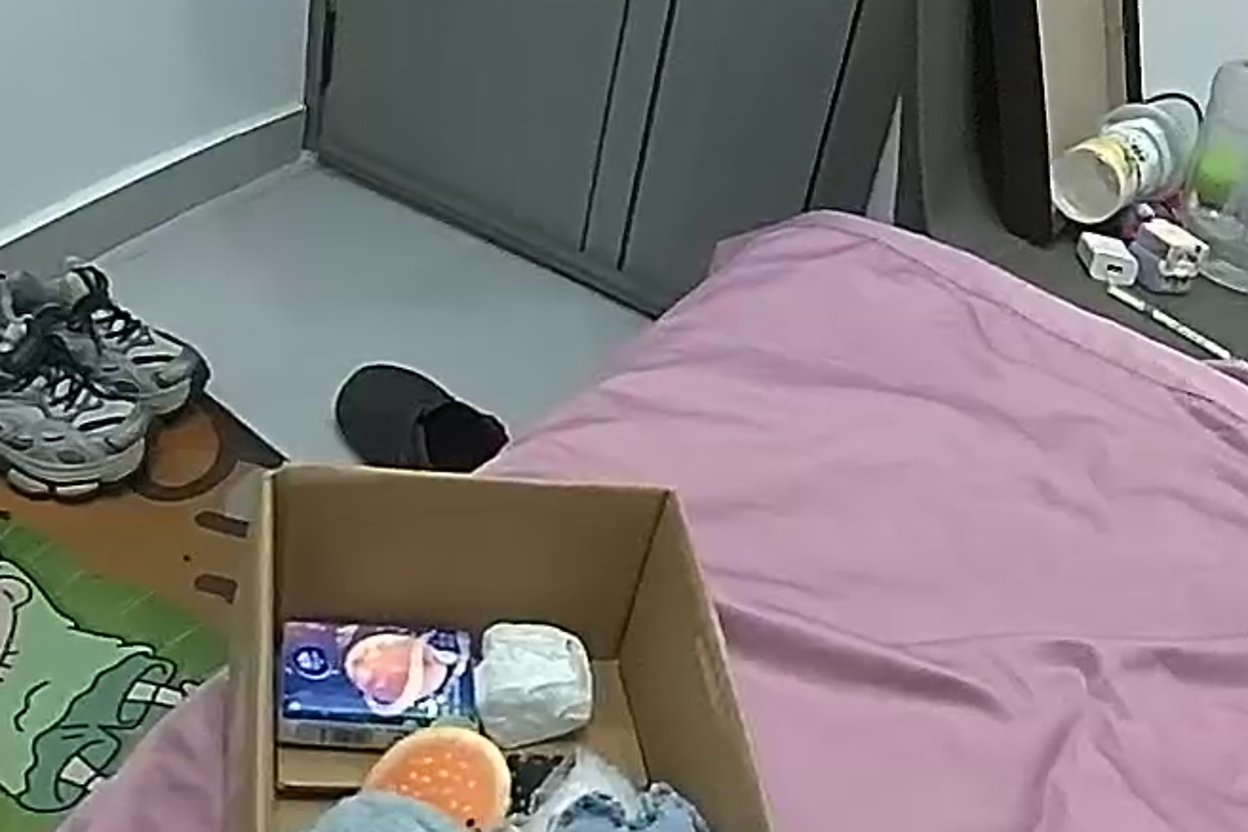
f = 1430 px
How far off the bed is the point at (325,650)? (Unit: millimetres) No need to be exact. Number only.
35
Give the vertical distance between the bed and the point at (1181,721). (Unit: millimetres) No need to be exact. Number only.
0
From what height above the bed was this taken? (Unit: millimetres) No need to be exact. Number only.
430
